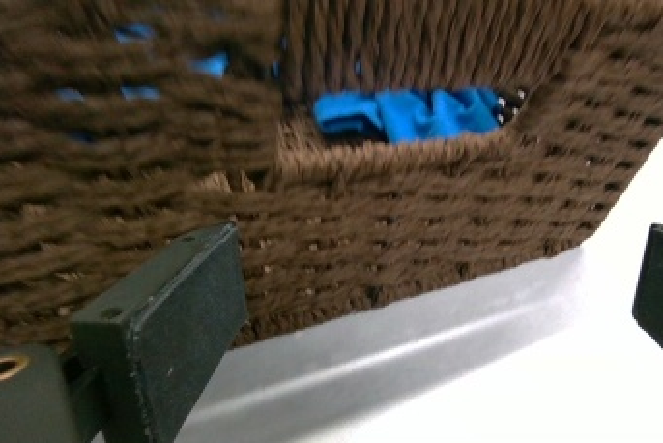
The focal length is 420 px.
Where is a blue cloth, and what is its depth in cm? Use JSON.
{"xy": [412, 115], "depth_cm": 25.1}
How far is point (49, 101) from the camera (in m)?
0.07
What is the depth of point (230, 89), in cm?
8.7
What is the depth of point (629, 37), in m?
0.13
